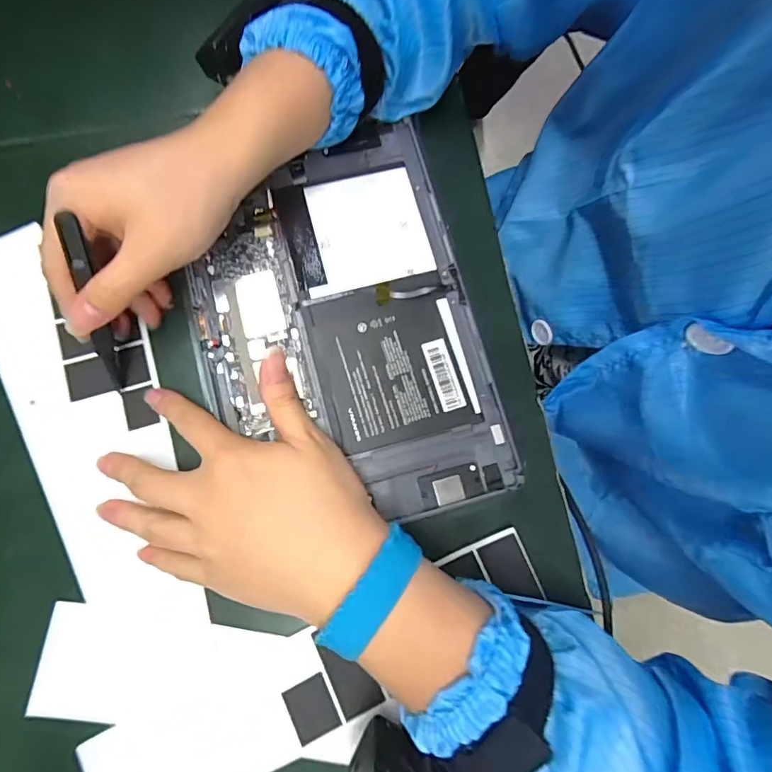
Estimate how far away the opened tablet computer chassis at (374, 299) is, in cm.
28.9
